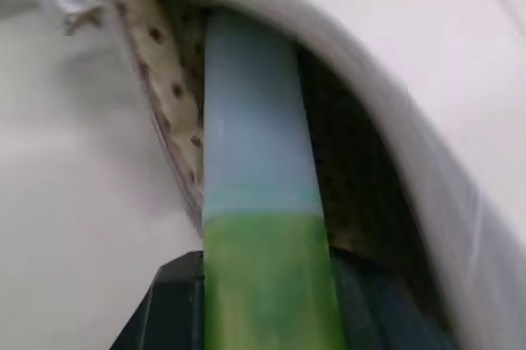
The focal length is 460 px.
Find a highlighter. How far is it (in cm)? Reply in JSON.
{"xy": [268, 297], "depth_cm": 7.9}
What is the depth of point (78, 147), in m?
0.155
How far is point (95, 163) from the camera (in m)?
0.154
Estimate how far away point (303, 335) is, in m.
0.076
